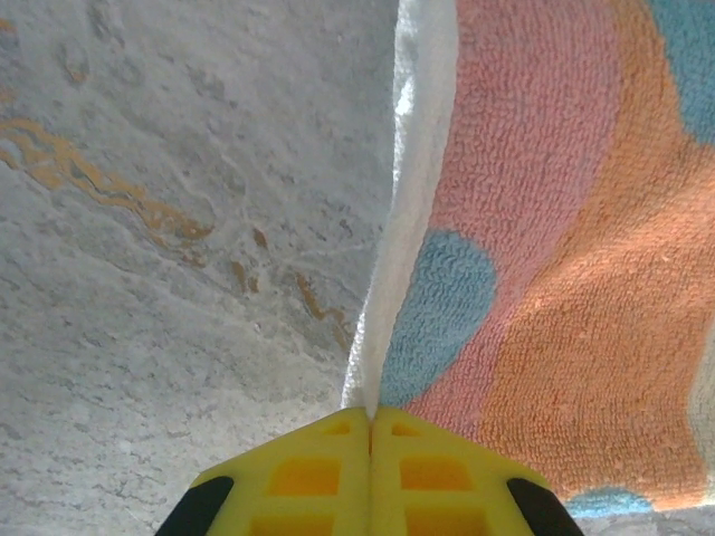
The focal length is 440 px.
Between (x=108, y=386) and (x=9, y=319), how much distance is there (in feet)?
0.079

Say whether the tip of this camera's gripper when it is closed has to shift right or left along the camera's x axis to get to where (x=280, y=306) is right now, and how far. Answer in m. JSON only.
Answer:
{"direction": "left", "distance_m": 0.020}

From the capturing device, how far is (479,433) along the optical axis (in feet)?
0.373

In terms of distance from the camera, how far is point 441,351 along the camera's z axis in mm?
107

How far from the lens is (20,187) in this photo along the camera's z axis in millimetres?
84

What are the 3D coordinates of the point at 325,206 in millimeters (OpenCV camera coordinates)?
(-8, -14, 99)

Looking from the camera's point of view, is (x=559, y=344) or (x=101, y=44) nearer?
(x=101, y=44)

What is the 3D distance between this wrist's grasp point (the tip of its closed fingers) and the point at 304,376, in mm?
24

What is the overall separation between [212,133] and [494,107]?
0.061 m

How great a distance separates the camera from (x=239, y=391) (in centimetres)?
10.6

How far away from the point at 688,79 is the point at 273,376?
122mm

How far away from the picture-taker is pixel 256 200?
95mm

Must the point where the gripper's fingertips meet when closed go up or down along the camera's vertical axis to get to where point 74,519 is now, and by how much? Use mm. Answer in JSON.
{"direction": "down", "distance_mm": 26}

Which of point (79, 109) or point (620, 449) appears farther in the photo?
point (620, 449)

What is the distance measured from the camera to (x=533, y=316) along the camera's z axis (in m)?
0.111

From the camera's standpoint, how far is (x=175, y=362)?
3.96 inches

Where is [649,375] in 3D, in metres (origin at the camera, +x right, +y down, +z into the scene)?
(0.081, 0.030, 0.123)

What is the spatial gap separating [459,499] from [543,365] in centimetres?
6.6

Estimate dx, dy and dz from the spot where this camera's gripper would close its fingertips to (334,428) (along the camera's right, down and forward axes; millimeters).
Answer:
(-7, -6, -13)

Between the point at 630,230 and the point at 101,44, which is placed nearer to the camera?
the point at 101,44

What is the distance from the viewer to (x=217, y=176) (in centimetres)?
9.2

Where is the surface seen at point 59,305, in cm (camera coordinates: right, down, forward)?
(-6.4, 0.8, 9.2)

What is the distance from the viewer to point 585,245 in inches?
4.29

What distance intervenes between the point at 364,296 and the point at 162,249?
0.047 metres
